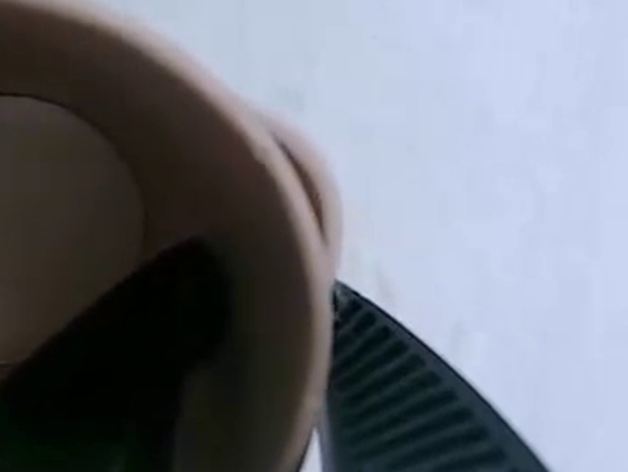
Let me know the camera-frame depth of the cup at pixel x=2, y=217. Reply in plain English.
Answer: The cup at pixel x=2, y=217 appears at a camera distance of 0.184 m.
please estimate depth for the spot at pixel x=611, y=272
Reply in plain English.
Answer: The scene depth at the spot at pixel x=611, y=272 is 0.250 m.
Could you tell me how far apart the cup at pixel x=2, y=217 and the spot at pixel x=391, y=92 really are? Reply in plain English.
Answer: In the real scene, the cup at pixel x=2, y=217 and the spot at pixel x=391, y=92 are separated by 0.109 m, point to point.
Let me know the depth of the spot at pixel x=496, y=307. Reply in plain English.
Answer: The photo places the spot at pixel x=496, y=307 at a depth of 0.245 m.
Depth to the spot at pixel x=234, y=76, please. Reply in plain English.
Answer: Measured from the camera, the spot at pixel x=234, y=76 is 0.215 m away.
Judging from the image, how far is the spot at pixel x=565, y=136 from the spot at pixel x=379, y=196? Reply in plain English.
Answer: The distance of the spot at pixel x=565, y=136 from the spot at pixel x=379, y=196 is about 0.061 m.
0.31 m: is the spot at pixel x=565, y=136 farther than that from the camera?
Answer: No
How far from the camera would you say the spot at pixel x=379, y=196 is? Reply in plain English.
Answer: Relative to the camera, the spot at pixel x=379, y=196 sits at a depth of 0.230 m.
